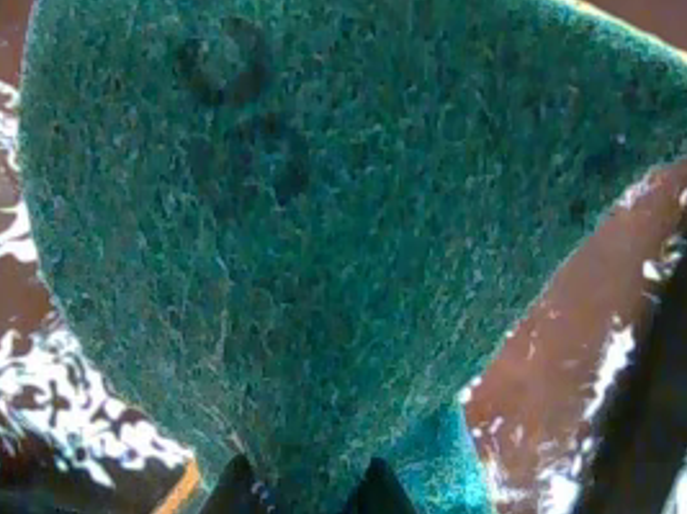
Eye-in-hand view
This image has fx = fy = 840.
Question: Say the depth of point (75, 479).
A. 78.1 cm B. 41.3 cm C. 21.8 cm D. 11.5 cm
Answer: C

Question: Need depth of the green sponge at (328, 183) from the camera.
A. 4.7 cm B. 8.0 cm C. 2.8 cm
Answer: B

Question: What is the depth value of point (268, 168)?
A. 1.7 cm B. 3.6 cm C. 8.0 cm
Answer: C

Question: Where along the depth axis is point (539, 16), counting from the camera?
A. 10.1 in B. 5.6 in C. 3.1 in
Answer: C

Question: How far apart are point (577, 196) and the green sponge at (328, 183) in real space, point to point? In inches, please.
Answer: 1.0 in.

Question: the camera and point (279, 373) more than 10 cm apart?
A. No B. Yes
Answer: A

